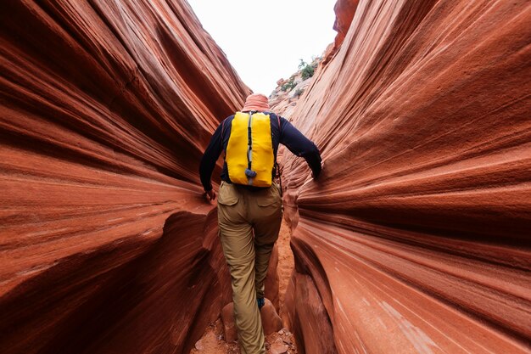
Which sits further from the lens, the point at (13, 276) or the yellow backpack @ (250, 149)? Answer: the yellow backpack @ (250, 149)
Tell me the distance from the viewpoint to the point at (91, 60). Answer in metres. Answer: 1.3 metres
From where this photo was taken, how far away is the navy blue long-sleeve shirt @ (276, 138) (metres)? Answer: 1.8 metres
Give an estimate of the distance between the navy blue long-sleeve shirt @ (276, 138) and the yellow backpack @ (250, 149). Answer in metres. Answer: 0.2 metres
The point at (412, 128) is how far from the camera (metres)? Answer: 1.2 metres
camera to the point at (497, 272) distance pls
Answer in metres. Answer: 0.9 metres
What's the spatial distance between the point at (497, 272) and the point at (91, 60) (metres)? Answer: 1.9 metres
